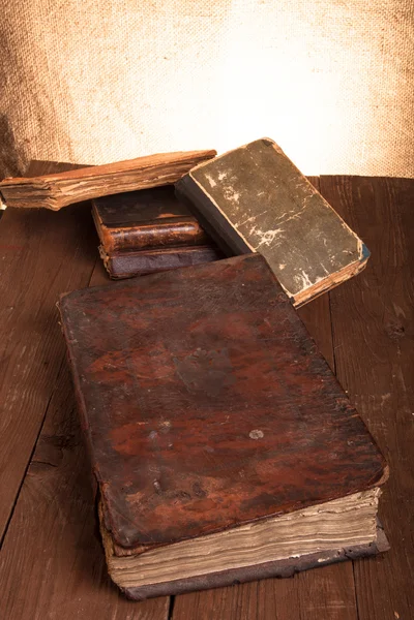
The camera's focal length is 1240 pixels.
Input: What's the actual width across the large leather-bound book seen at (215, 431)? Use centimetres. Tell me briefly.
Output: 22.2 cm, roughly.
Input: What is the depth value of the large leather-bound book seen at (215, 431)? Use centimetres. Tell me briefly.
Output: 104.4 cm or so.
